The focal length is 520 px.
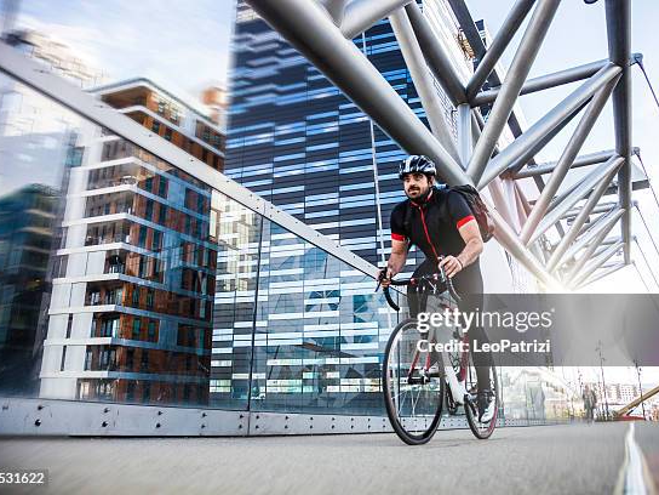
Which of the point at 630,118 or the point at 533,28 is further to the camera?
the point at 630,118

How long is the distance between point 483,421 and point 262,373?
4.71ft

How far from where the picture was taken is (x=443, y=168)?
19.6 feet

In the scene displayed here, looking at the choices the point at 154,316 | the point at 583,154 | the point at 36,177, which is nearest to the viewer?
the point at 36,177

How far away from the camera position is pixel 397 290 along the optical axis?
5921mm

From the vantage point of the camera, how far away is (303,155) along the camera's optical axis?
1974 inches

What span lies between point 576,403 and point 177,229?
1570 cm

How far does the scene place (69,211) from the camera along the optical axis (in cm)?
223

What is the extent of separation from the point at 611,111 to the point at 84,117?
10194mm

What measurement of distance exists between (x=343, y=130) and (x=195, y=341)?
153 feet

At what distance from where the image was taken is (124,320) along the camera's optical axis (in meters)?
2.44

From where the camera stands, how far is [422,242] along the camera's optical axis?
9.47 ft

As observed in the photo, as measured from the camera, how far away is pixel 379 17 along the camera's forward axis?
12.8 ft

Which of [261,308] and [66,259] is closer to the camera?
[66,259]

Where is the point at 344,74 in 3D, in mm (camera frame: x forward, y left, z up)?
(3972, -117, 1323)

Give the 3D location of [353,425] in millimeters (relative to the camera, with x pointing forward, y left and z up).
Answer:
(4287, -196, -1469)

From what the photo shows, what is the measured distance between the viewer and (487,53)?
6193mm

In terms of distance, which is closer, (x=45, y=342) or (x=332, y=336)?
(x=45, y=342)

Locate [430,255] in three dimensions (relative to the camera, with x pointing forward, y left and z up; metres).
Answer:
(2.90, -0.57, -0.04)

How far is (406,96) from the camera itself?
3943cm

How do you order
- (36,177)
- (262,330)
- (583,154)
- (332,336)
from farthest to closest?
(583,154) > (332,336) > (262,330) > (36,177)

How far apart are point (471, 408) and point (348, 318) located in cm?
168

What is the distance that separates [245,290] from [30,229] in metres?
1.53
